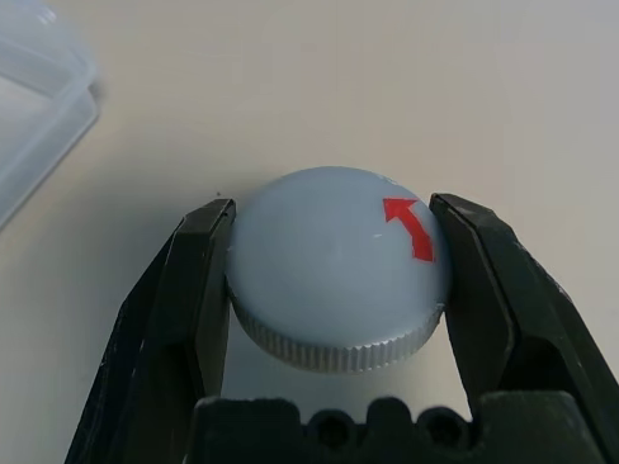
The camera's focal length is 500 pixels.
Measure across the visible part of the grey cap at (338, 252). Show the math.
Actual size ~ 4.7 cm
Edge pixels: (338, 167), (338, 374)
Size in pixels = 374 - 167 = 207 px
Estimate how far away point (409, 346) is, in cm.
9.9
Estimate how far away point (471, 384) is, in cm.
9.6
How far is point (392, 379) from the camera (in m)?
0.14
